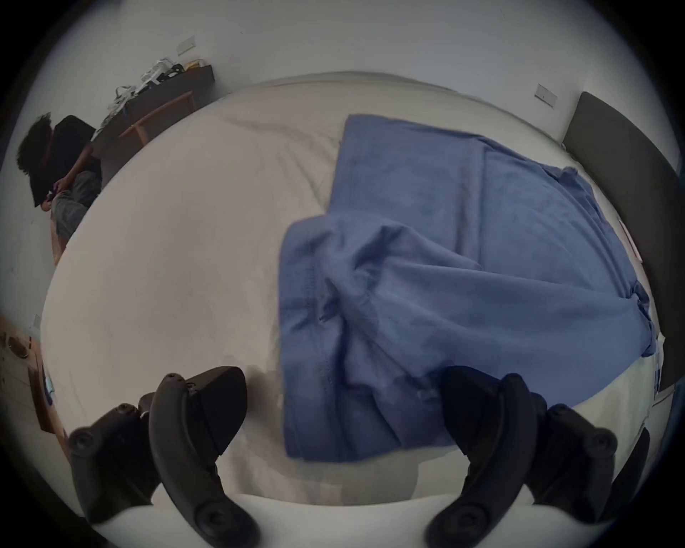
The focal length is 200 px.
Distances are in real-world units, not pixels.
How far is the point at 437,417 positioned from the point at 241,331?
0.447 ft

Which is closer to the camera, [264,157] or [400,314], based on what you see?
[400,314]

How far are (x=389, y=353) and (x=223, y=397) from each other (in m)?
0.103

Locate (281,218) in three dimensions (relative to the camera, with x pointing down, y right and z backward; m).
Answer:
(-0.044, -0.048, -0.150)

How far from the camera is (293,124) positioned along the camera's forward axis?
26.2cm

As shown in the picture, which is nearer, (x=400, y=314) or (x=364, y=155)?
(x=400, y=314)

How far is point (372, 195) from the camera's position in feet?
0.528

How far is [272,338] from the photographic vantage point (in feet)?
0.345

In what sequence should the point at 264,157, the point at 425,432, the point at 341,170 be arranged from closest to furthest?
the point at 425,432 → the point at 341,170 → the point at 264,157

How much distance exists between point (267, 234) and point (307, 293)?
53 mm

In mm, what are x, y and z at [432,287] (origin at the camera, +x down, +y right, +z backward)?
(10, 67, -142)

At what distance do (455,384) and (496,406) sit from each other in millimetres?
39

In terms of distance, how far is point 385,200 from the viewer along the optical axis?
158 millimetres

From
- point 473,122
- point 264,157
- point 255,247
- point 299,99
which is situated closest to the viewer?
point 255,247

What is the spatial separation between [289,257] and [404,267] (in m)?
0.089

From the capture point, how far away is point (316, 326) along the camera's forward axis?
0.133 m

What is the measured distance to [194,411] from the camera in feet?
0.200

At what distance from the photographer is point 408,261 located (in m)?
0.154

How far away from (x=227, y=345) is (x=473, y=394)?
14.1 cm

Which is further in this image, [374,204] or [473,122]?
[473,122]

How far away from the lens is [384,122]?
263 millimetres

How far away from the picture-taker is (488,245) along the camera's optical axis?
137 millimetres

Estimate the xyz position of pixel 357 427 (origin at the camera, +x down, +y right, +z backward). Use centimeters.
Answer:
(9.8, 1.0, -10.6)
